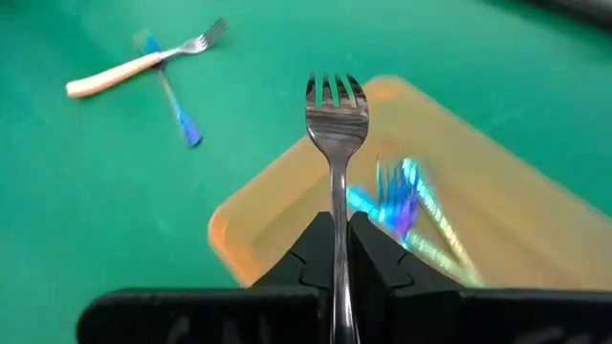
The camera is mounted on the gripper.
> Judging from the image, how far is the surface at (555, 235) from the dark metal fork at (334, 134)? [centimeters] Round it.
approximately 23 cm
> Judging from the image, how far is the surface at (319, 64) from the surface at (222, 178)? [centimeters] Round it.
approximately 17 cm
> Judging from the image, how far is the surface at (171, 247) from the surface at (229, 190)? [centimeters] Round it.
approximately 7 cm
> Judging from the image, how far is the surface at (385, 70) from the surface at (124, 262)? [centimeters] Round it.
approximately 32 cm
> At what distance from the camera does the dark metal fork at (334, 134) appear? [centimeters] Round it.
approximately 11 cm
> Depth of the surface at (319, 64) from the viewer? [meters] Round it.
approximately 0.35 m
